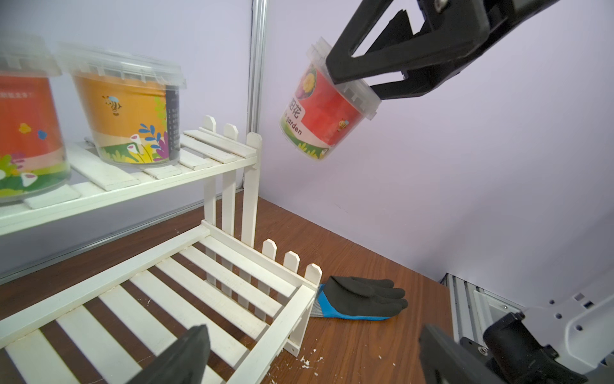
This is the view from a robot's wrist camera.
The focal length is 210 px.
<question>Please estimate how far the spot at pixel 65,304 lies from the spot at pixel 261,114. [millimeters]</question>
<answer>About 639mm</answer>
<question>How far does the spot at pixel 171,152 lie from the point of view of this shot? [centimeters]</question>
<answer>About 16.9cm</answer>
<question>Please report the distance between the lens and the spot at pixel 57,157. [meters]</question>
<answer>About 0.116m</answer>
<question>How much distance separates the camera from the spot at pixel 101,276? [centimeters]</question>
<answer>About 23.6cm</answer>
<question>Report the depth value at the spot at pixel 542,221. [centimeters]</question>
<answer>About 47.8cm</answer>
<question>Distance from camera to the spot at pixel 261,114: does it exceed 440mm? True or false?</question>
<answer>True</answer>
